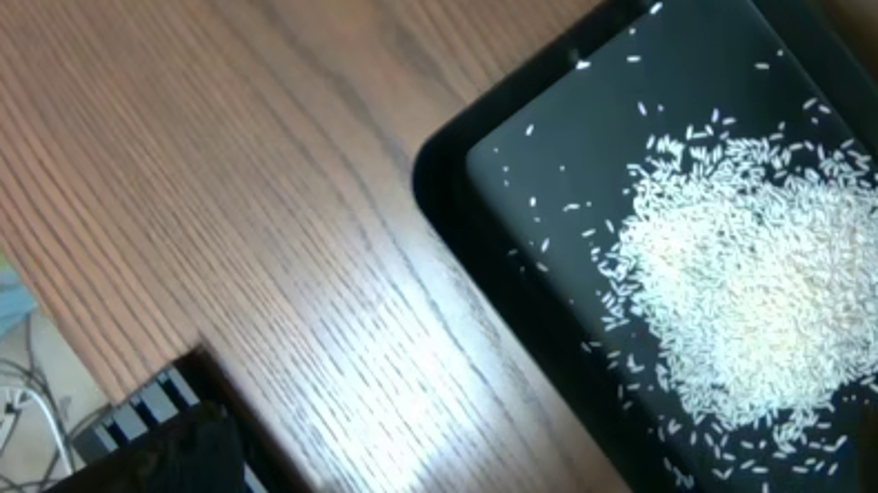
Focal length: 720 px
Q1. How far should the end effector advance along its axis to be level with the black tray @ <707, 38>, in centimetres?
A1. Around 27 cm

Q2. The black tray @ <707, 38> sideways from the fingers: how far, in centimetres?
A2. Right 8 cm

